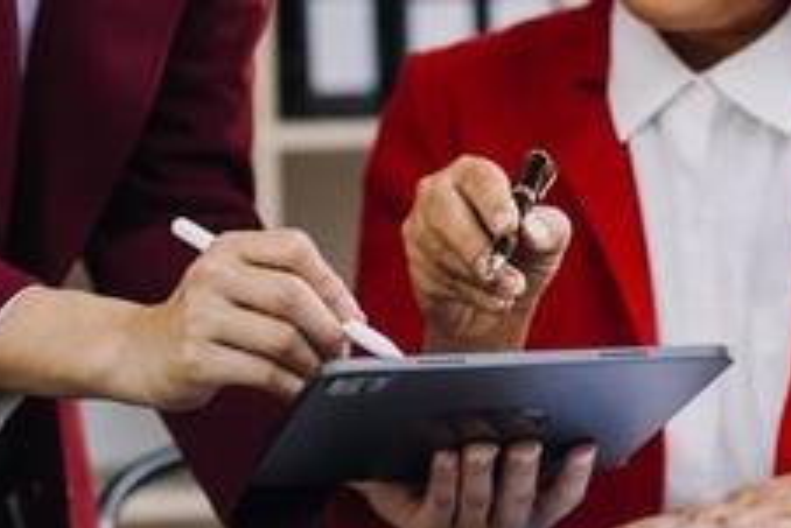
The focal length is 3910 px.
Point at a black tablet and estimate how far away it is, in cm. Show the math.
Pixel: (481, 407)
Edges: (274, 438), (729, 361)
Size in the image = sqrt((729 - 274)**2 + (438 - 361)**2) = 461 px
Actual size ~ 22.7 cm
Depth = focal length * actual size / size in the image = 3910 * 22.7 / 461 = 192.5 cm
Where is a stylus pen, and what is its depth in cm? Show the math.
Pixel: (348, 326)
Edges: (173, 225), (400, 358)
Size in the image = sqrt((400 - 173)**2 + (358 - 225)**2) = 263 px
Actual size ~ 12.8 cm
Depth = focal length * actual size / size in the image = 3910 * 12.8 / 263 = 190.3 cm
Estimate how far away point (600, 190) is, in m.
2.549
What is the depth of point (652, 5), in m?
2.501
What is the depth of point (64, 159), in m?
2.196
